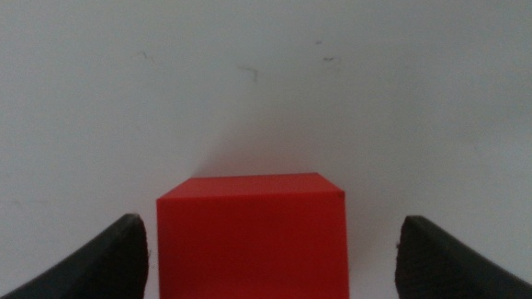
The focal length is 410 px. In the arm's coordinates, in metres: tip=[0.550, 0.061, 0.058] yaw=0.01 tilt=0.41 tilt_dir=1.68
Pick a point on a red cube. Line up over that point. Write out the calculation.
Red cube: pixel (253, 235)
Spot straight below the gripper: (274, 244)
Gap right in the picture ≈ -0.006 m
Gap up in the picture ≈ 0.004 m
Picture right, in the arm's axes = (cos(yaw), sin(yaw)) = (cos(0.01), sin(0.01)) = (1.000, 0.010)
Picture up, in the arm's axes = (-sin(yaw), cos(yaw)) = (-0.010, 1.000)
Move = gap right × picture right + gap up × picture up = -0.006 × (1.000, 0.010) + 0.004 × (-0.010, 1.000) = (-0.006, 0.004) m
Goal = tip + move = (0.550, 0.061) + (-0.006, 0.004) = (0.544, 0.065) m
Length of the move = √((-0.006)² + 0.004²) = 0.007 m
Lined up already (within 0.02 m)? 0.007 < 0.02, so yes
